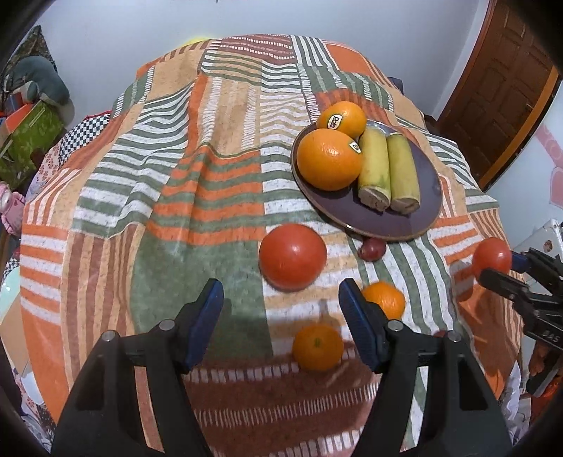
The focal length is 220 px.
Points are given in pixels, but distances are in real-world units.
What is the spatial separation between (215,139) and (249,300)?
0.183 meters

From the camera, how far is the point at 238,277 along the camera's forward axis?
0.169m

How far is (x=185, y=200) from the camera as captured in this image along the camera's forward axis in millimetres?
189

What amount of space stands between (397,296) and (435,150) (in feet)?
1.004

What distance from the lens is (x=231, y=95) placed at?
0.288 m

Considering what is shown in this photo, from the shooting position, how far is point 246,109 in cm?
29.7

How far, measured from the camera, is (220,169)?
0.224 meters

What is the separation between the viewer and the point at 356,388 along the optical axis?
0.118 meters

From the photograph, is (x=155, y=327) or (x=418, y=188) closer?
(x=155, y=327)

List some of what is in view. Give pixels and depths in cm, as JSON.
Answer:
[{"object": "small dark red plum-like fruit", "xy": [371, 249], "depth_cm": 17.5}, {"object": "small mandarin", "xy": [318, 346], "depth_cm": 11.9}]

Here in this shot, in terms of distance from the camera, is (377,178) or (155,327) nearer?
(155,327)

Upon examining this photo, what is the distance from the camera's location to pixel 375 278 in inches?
6.80

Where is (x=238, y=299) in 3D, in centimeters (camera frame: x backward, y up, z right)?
(-15.9, -5.7, -3.4)

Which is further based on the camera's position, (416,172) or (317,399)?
(416,172)

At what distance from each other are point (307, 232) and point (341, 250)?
0.048 meters

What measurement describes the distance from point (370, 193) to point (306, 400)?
0.189 metres

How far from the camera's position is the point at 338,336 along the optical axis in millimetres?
127

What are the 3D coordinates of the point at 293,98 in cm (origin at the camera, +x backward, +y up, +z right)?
(-31.6, 21.2, 1.9)
